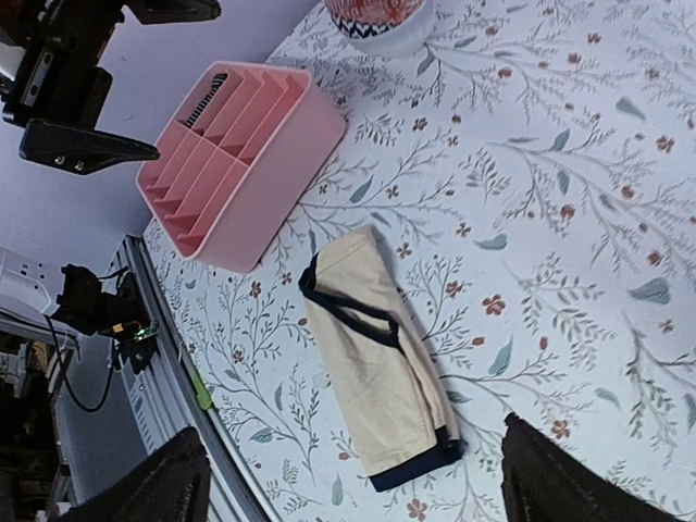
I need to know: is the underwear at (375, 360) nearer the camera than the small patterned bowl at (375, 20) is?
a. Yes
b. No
a
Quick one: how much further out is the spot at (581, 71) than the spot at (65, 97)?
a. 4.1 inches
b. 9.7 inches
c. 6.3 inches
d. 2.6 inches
a
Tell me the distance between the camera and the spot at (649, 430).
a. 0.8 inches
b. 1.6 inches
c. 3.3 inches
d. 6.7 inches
d
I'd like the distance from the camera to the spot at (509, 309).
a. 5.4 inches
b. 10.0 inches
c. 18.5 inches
b
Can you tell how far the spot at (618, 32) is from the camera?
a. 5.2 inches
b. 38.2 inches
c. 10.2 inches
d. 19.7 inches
c
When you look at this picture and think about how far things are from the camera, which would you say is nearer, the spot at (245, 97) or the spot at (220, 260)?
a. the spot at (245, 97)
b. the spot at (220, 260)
b
